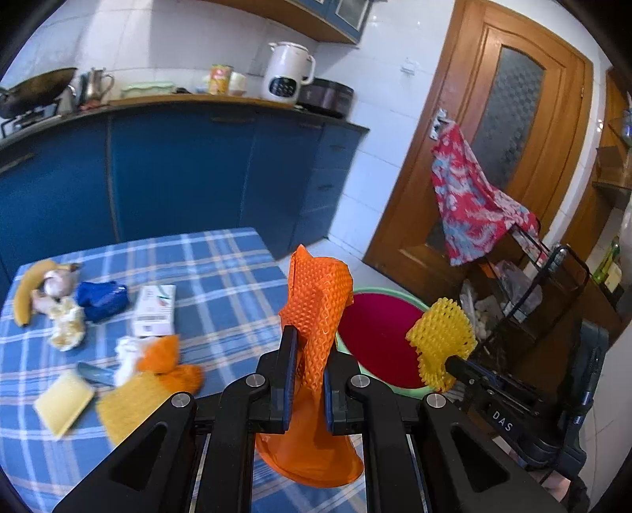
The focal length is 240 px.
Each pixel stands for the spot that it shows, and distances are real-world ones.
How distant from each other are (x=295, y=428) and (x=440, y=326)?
15.9cm

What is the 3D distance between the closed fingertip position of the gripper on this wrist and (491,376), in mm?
182

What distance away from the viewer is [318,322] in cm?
9.7

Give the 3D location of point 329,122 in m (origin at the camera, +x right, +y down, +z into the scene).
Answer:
(0.085, -0.658, 0.946)

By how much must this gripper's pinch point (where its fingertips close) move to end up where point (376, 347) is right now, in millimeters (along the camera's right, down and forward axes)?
(155, 148, 410)

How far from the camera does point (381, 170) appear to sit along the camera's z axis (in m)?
1.26

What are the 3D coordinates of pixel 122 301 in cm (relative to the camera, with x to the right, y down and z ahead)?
(-25.0, 4.3, 25.0)

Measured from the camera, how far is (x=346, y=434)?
0.06 meters

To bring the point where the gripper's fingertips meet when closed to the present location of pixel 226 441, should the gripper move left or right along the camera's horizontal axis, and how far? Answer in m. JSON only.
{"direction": "left", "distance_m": 0.021}

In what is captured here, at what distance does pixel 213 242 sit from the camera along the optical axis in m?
0.43

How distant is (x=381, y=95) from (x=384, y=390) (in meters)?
1.46

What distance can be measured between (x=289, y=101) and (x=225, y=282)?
86.6 centimetres

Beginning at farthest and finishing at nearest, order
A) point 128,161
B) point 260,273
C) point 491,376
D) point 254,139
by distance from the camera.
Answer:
1. point 254,139
2. point 128,161
3. point 260,273
4. point 491,376

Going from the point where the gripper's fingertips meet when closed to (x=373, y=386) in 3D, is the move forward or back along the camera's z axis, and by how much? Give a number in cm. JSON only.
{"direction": "back", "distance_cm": 5.7}

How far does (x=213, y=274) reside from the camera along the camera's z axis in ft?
1.20

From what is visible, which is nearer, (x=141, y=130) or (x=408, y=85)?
(x=141, y=130)

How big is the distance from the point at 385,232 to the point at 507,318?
90.5 cm

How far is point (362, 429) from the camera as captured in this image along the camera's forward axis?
0.06 meters

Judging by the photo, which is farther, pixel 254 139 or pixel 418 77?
pixel 418 77

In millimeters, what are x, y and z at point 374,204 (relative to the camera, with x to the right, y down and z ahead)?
(379, -384, 1372)

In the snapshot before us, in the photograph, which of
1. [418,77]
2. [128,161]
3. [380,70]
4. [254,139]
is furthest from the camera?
[380,70]

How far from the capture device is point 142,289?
0.29 meters

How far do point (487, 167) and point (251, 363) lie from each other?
1.29 metres

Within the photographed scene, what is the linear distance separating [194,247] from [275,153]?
1.958ft

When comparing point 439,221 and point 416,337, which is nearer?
point 416,337

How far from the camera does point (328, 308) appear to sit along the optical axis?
9.9 centimetres

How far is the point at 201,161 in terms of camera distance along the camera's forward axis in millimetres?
619
